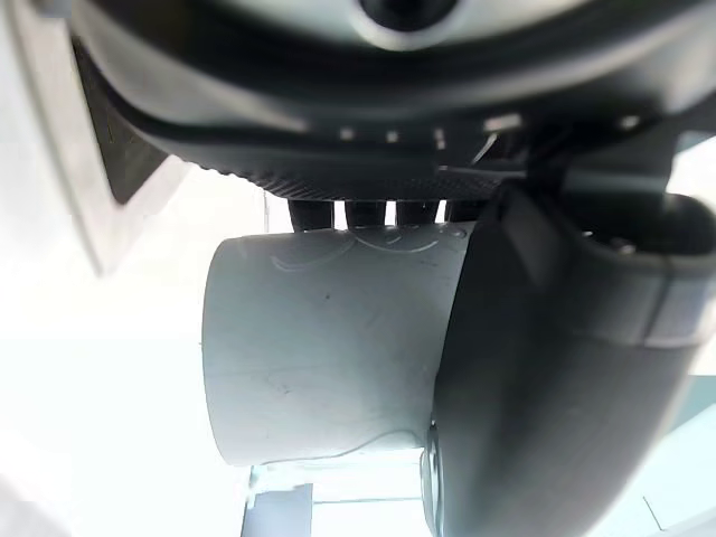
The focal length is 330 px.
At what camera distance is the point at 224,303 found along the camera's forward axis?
8.4cm

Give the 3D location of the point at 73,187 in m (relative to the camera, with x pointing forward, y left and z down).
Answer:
(0.137, 0.124, -0.041)

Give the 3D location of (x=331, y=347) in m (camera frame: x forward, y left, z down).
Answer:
(0.081, 0.010, 0.015)

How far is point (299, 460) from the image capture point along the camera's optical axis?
92 mm

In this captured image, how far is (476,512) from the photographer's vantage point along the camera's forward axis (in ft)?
0.21

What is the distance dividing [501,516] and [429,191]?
6.4 cm

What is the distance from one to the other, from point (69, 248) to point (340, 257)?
0.422ft

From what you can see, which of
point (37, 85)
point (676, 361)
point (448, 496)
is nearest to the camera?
point (676, 361)

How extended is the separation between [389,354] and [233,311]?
40 mm

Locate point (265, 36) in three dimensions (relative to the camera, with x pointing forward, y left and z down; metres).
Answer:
(0.040, 0.013, -0.030)

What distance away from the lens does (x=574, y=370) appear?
0.05 meters

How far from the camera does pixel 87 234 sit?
149 millimetres

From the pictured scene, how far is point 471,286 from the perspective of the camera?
65 millimetres

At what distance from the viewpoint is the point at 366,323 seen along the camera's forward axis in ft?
0.27

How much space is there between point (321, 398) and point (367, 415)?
0.040ft

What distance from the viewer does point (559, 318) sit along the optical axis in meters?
0.04

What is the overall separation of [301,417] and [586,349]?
0.07 metres

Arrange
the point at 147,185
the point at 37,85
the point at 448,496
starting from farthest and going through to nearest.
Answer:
the point at 147,185, the point at 37,85, the point at 448,496

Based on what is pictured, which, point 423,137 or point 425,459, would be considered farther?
point 425,459

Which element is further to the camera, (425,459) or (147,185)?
(147,185)

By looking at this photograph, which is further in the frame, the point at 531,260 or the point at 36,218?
the point at 36,218

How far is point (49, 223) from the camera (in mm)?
126

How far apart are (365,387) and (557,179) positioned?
0.194 feet
